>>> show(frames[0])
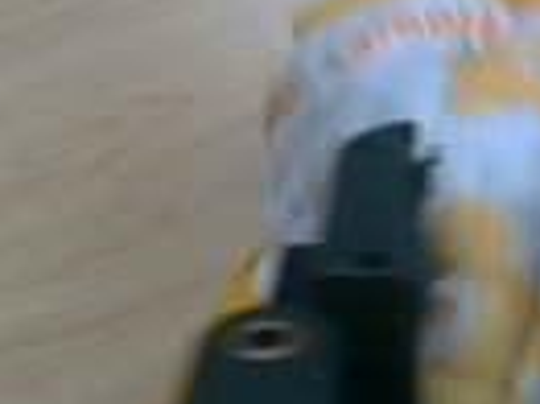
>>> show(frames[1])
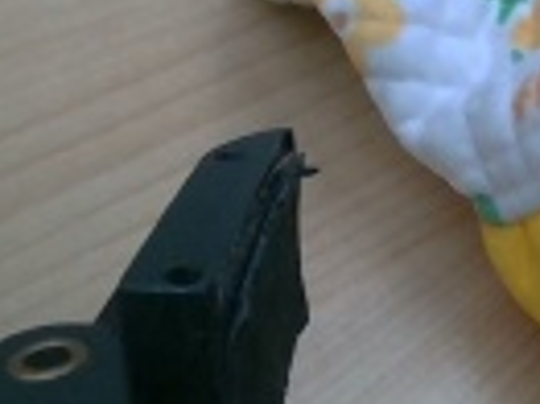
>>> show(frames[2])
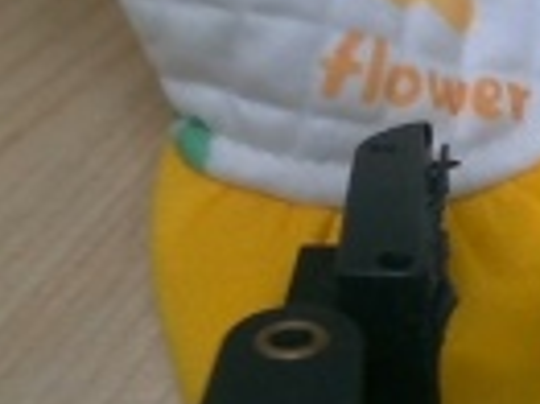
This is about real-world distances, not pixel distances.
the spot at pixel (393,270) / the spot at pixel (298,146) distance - 4.1 centimeters
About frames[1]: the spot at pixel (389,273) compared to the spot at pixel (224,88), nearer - the spot at pixel (389,273)
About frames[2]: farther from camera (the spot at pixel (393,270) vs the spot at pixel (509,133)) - the spot at pixel (509,133)
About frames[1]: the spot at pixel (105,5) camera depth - 24.1 centimeters
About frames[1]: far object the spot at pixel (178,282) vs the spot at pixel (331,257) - the spot at pixel (331,257)
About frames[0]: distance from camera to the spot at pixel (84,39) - 33.4 centimeters
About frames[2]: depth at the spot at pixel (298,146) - 11.3 centimeters
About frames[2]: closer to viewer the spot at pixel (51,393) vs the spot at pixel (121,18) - the spot at pixel (51,393)
